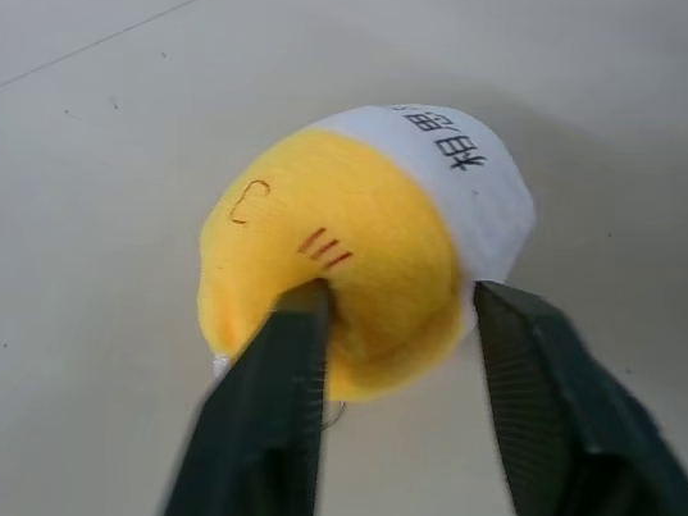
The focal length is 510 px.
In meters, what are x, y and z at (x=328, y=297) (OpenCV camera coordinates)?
(-0.003, 0.008, 0.102)

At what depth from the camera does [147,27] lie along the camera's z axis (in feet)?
0.720

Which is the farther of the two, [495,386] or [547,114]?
[547,114]

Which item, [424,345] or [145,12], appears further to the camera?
[145,12]

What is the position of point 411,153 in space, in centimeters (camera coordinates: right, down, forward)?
(1.5, -2.3, 10.8)

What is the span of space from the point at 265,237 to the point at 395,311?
0.107 ft

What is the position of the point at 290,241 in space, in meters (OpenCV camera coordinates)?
(-0.011, -0.003, 0.106)

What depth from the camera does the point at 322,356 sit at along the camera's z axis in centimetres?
9.1

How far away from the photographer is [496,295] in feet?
0.335

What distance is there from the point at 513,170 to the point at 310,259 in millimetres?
73

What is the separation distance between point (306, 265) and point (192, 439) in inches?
1.77

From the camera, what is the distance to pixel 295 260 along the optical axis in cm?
10.6

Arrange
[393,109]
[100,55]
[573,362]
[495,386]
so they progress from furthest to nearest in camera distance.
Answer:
[100,55] → [393,109] → [495,386] → [573,362]

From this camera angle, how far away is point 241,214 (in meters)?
0.126

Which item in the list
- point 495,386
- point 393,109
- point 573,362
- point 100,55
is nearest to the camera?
point 573,362

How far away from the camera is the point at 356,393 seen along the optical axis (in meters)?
0.105

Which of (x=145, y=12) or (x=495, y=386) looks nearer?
(x=495, y=386)

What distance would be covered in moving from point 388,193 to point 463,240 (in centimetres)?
1.8

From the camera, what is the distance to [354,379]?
10.3 cm

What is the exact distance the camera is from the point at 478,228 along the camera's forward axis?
10.8 centimetres

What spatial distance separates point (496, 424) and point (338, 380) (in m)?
0.032

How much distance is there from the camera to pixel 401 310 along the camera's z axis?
99 mm
